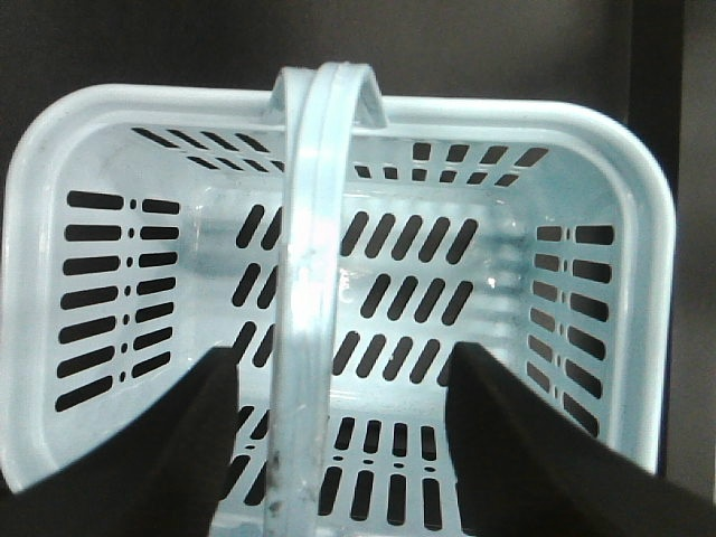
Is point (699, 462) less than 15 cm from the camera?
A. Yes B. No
B.
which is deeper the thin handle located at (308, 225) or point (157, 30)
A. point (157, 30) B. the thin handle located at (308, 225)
A.
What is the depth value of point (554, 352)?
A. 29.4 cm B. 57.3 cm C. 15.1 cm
A.
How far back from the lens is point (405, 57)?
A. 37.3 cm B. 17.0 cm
A.
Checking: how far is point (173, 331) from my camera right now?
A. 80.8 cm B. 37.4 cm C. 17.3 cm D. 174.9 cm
B.
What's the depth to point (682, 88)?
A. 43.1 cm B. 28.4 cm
B.
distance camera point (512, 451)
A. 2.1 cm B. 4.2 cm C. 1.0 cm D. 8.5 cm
D.
